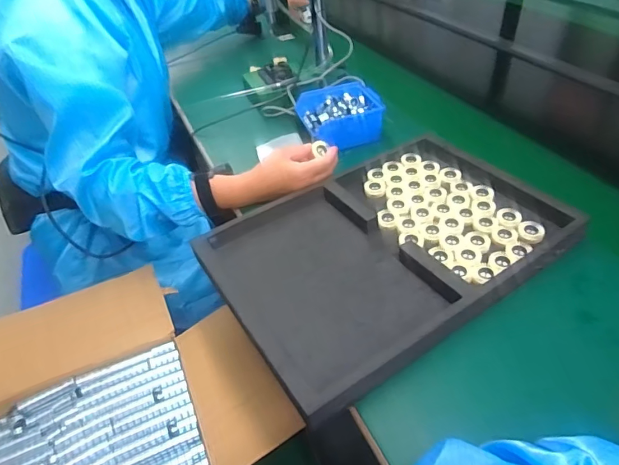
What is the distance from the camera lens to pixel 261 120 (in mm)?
853

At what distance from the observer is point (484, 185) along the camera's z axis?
61.3 cm

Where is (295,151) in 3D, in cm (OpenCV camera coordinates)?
(-2.0, -11.8, 65.3)

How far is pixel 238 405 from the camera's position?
541 millimetres

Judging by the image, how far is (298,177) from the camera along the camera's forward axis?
637mm

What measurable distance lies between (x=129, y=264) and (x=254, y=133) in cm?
32.2

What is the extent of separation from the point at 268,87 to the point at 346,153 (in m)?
0.238

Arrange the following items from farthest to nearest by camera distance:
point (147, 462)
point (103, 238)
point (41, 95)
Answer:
point (103, 238), point (41, 95), point (147, 462)

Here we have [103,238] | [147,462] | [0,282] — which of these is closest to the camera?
[147,462]

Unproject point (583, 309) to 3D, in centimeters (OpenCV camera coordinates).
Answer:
(29.9, 8.3, 47.2)

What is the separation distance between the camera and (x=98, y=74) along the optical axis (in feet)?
2.061

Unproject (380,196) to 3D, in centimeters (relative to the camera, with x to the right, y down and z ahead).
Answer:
(10.1, -5.0, 62.7)

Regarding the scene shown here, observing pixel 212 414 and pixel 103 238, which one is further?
pixel 103 238

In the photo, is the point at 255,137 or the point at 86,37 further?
the point at 255,137

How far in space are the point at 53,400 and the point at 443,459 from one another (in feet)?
1.699

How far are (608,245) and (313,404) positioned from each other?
41.0 centimetres

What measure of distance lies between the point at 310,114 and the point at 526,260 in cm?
42.8

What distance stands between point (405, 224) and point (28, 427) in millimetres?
547

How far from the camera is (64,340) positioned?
0.661 m

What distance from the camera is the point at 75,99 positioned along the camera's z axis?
2.012 ft

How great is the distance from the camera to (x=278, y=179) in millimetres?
635

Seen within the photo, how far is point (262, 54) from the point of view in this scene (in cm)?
117.0

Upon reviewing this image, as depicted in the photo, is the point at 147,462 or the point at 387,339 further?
the point at 147,462
